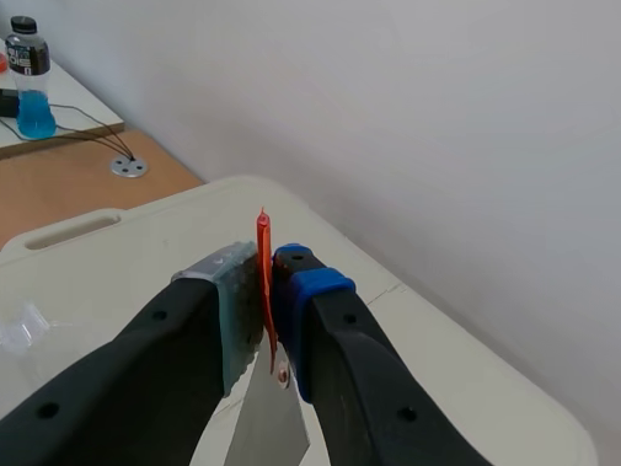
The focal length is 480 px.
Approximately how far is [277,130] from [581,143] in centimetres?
47.6

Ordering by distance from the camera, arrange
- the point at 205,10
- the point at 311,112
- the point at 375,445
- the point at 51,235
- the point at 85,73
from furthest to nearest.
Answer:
the point at 85,73, the point at 205,10, the point at 311,112, the point at 51,235, the point at 375,445

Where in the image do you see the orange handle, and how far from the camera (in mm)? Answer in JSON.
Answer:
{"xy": [265, 284], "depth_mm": 120}

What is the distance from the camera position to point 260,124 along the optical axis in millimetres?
862

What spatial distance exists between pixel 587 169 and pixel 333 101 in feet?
1.198

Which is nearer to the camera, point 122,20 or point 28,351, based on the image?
point 28,351

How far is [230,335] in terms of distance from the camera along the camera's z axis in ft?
0.355

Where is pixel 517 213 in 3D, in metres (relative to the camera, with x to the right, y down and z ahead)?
(0.268, -0.025, 0.621)

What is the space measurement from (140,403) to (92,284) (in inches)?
17.72

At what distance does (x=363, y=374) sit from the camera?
72 millimetres

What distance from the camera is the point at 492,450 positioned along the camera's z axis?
1.482 feet

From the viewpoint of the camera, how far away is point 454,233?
68.9 centimetres

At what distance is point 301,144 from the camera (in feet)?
2.677

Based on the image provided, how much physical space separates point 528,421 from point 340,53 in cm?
53.7

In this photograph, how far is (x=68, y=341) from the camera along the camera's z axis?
0.346 m

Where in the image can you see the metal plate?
(260, 449)

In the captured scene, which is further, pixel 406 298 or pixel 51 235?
pixel 406 298

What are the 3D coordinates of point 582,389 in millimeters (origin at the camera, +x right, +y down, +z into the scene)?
(374, 215, 645)

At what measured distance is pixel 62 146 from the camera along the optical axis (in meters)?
0.997

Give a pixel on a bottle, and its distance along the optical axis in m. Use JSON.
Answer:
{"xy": [31, 82], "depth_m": 0.931}
